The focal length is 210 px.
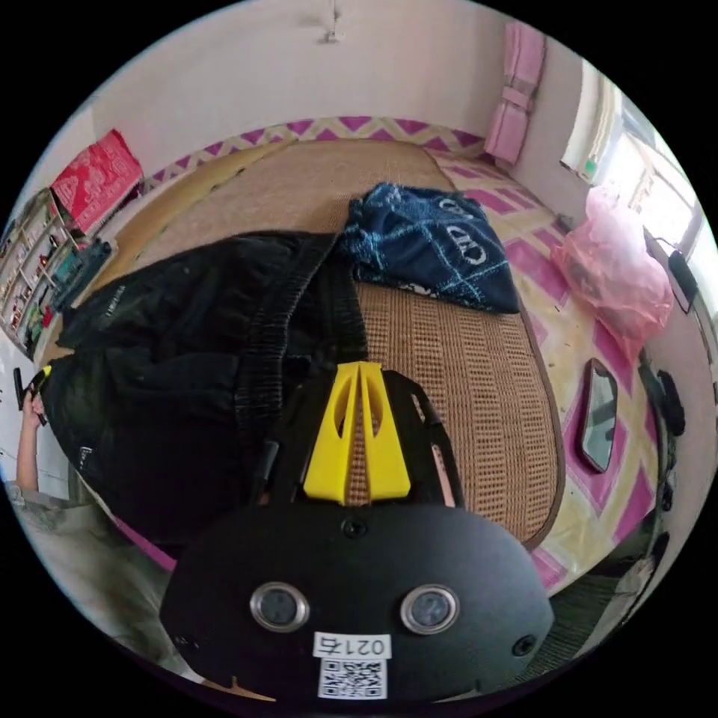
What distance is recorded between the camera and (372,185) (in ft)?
1.849

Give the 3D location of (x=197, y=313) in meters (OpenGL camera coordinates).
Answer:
(-0.286, 0.092, -0.297)

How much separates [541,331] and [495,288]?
0.138 meters

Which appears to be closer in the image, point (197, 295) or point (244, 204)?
point (197, 295)

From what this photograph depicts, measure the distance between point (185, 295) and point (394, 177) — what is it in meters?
0.796

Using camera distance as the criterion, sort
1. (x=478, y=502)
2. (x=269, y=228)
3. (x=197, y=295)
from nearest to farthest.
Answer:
(x=478, y=502) < (x=197, y=295) < (x=269, y=228)

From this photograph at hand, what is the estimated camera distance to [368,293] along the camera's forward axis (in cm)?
35.1

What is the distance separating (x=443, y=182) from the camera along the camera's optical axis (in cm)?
61.5

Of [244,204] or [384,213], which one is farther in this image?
[244,204]

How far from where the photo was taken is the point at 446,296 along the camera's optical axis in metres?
0.336

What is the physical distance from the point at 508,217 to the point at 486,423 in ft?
2.427

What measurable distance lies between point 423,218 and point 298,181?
59.7 cm

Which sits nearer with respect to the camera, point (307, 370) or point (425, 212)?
point (307, 370)

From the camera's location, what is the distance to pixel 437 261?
1.105 ft

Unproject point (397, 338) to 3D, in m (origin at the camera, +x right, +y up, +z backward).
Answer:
(0.053, 0.042, -0.317)

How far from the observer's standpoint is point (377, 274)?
13.29 inches

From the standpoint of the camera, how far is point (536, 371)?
296 mm

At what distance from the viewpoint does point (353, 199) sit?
51.3cm

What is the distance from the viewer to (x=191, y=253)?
37.5 centimetres

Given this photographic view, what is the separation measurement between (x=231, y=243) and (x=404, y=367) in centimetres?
44.4

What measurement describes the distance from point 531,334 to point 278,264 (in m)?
0.485

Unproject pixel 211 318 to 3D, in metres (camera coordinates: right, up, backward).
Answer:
(-0.248, 0.077, -0.294)

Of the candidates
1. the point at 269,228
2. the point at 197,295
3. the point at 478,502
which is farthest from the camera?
the point at 269,228
